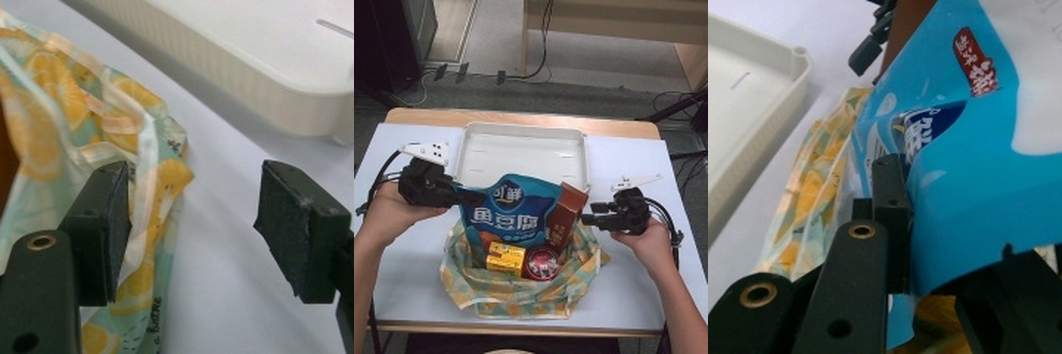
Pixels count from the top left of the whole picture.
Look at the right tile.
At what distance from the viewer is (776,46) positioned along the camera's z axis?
341 mm

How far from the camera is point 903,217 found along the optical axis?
0.08 meters

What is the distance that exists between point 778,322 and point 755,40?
1.179ft

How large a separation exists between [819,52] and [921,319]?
0.34 metres

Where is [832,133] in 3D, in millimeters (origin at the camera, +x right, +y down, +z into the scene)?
(-48, -40, 292)

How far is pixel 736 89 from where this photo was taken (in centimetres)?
33.4

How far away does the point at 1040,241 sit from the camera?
5.6cm

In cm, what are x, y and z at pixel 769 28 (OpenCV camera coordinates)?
(-15.2, -19.5, 41.4)

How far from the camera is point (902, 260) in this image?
0.271 ft

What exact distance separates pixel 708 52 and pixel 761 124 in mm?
160

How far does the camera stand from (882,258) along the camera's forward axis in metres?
0.07

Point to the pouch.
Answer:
[1033,111]

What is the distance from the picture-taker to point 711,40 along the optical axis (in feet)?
1.17

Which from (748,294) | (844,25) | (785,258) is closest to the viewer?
(748,294)

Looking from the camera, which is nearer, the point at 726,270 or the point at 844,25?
the point at 726,270

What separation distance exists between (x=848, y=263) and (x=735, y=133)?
0.924 feet

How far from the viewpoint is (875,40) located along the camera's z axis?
1.113 feet

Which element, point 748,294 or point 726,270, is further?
point 726,270
